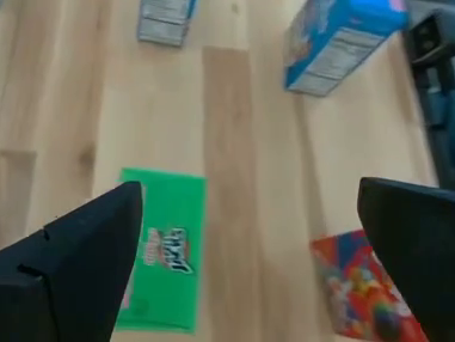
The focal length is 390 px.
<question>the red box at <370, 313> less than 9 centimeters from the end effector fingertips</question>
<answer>no</answer>
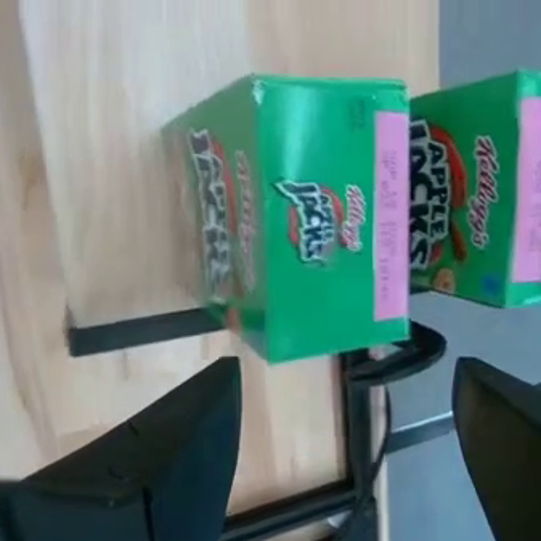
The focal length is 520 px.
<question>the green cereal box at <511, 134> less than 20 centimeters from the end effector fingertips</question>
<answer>yes</answer>
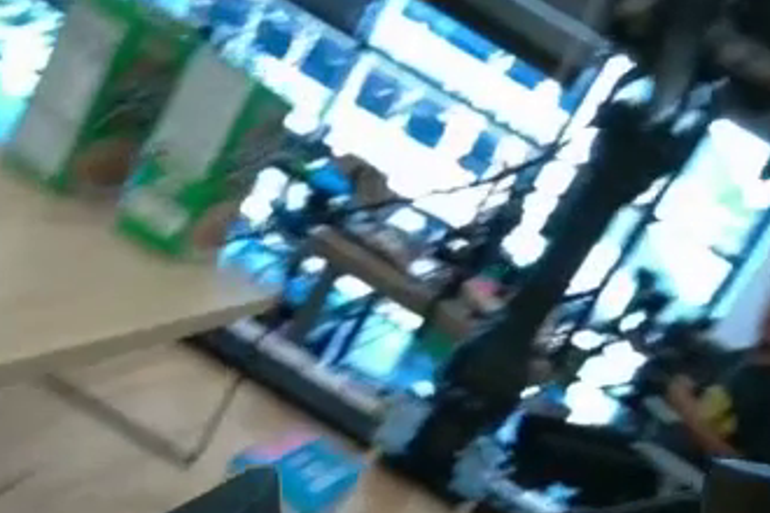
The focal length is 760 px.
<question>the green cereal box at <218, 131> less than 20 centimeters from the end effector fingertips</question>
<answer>no</answer>
